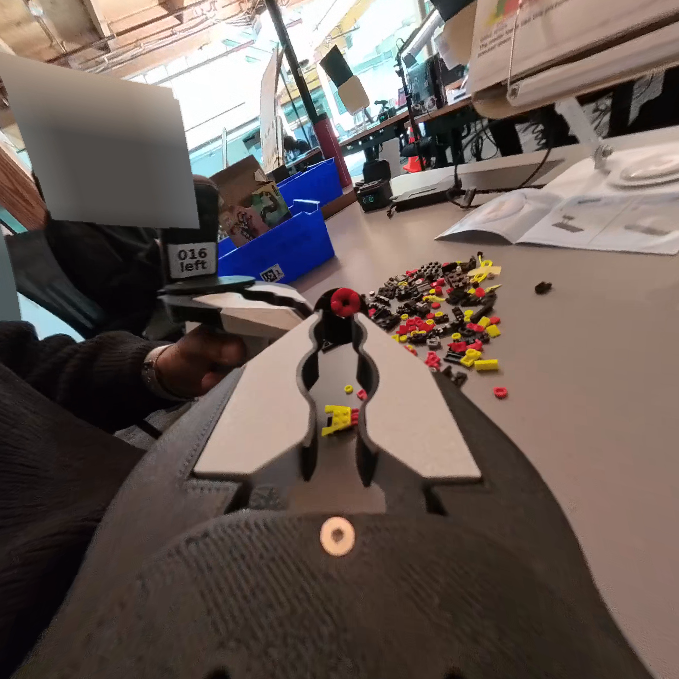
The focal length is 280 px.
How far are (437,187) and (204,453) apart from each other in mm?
645

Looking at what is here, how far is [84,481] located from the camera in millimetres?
217

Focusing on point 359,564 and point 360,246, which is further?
point 360,246

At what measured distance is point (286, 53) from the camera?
1340 millimetres

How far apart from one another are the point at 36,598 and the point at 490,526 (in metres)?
0.213

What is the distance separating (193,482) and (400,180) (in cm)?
94.4

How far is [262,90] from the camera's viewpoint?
128.4 centimetres

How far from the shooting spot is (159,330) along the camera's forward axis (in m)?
1.074

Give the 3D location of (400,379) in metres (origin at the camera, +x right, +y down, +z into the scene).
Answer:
(0.019, 0.013, 0.091)

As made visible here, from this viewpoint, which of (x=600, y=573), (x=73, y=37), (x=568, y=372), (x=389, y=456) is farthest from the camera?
(x=73, y=37)

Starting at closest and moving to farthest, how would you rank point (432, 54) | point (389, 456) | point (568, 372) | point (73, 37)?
point (389, 456) < point (568, 372) < point (432, 54) < point (73, 37)

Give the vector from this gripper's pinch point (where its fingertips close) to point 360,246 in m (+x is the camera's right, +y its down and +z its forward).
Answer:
(0.042, -0.168, 0.407)

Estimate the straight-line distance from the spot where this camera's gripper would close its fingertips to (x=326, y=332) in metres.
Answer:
0.014

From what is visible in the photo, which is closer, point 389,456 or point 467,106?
point 389,456

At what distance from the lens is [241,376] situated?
3.58 inches

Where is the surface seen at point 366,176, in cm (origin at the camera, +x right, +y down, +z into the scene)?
(6.9, -41.2, 72.2)

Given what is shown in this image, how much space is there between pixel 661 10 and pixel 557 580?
398 mm

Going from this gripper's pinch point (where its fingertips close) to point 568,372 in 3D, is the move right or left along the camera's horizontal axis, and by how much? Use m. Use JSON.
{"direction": "right", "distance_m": 0.158}

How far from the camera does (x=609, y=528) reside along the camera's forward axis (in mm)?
133

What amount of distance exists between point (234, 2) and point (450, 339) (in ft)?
23.855

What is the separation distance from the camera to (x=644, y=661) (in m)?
0.103

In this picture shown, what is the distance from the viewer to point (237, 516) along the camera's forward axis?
5.3 centimetres

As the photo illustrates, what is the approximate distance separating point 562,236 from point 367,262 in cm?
26.5

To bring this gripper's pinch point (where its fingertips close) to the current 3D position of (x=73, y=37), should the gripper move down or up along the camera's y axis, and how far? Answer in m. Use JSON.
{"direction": "up", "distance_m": 4.217}

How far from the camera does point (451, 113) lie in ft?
6.065

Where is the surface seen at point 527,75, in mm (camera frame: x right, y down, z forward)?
(202, -284, 306)
